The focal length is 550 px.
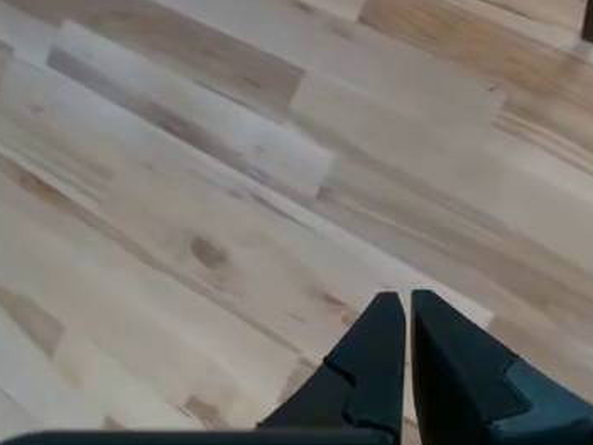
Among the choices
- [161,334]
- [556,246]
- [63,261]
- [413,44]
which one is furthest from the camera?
[63,261]

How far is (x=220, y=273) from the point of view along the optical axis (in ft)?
1.364

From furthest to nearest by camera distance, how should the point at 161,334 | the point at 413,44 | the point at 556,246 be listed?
the point at 161,334, the point at 413,44, the point at 556,246

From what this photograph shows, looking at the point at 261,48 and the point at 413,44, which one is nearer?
the point at 413,44

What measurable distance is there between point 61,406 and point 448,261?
33.9cm

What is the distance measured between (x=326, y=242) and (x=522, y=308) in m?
0.137

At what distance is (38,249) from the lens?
48.8cm

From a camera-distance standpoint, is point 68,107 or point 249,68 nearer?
point 249,68

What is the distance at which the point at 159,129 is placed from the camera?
44.4cm

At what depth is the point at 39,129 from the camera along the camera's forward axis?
1.620 feet

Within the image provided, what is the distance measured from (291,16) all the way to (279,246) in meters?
0.168

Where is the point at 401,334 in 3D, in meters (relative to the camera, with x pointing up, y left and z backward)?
(-0.017, -0.016, -0.083)

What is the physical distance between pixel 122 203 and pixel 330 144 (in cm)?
18.1

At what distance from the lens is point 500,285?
334 millimetres

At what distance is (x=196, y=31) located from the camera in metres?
0.434

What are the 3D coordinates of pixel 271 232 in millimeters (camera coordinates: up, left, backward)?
(-7, 17, -401)

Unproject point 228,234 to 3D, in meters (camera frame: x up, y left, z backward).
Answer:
(-0.009, 0.049, -0.415)

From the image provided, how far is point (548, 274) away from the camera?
1.061ft

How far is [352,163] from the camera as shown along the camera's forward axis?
0.378 m

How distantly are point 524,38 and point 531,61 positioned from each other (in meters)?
0.016

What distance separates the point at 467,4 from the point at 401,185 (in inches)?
4.98

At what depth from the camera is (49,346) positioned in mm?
478

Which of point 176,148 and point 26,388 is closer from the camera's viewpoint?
point 176,148
